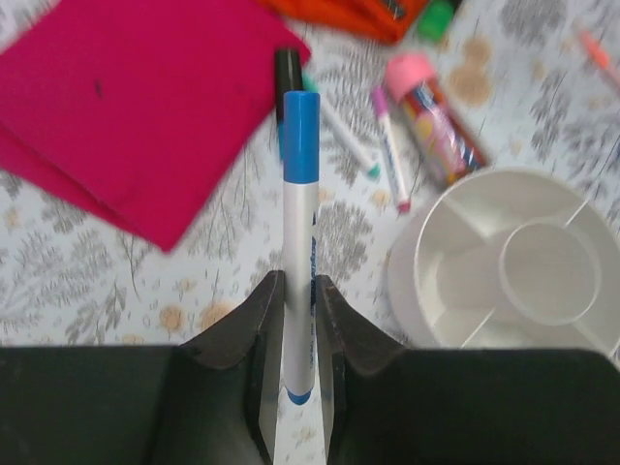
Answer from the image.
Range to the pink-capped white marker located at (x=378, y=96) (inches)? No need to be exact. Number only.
14

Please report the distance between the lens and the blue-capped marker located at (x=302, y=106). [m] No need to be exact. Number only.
0.12

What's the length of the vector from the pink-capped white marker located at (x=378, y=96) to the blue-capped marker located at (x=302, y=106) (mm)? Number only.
262

